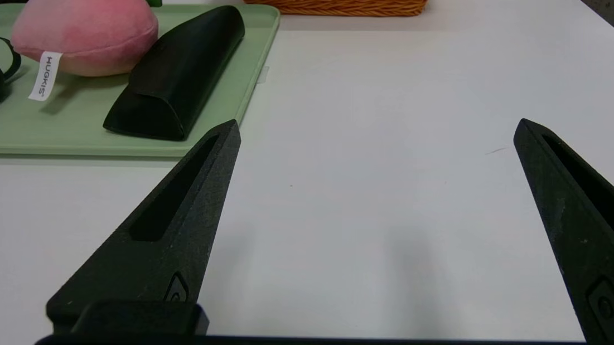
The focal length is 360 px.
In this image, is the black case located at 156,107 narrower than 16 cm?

yes

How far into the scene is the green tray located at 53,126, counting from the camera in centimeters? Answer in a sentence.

Measured from the camera, the green tray located at 53,126 is 28.6 cm away.

